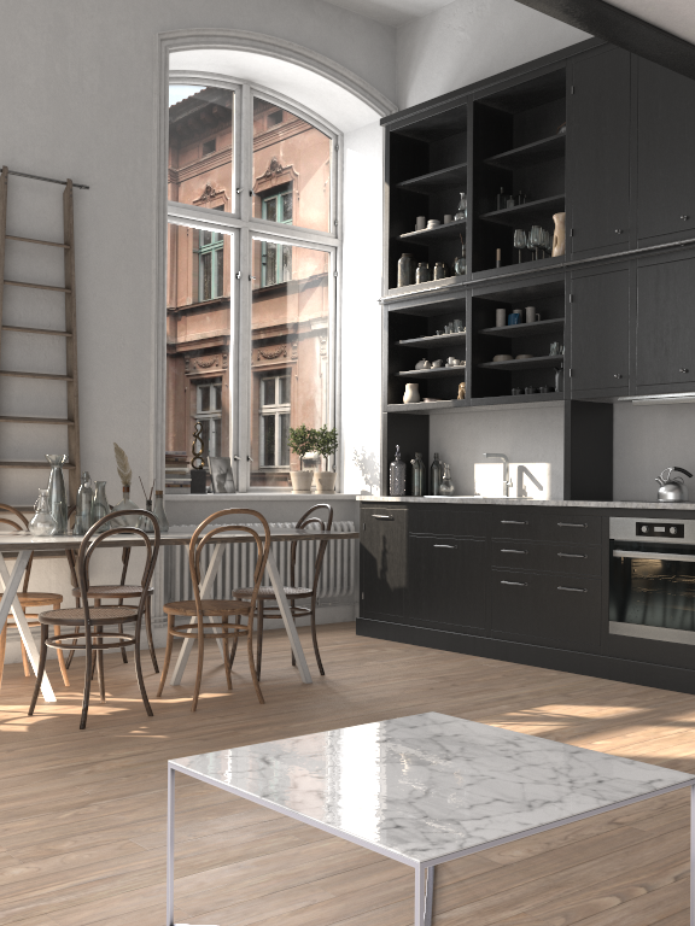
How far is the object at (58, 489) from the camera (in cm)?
521.4
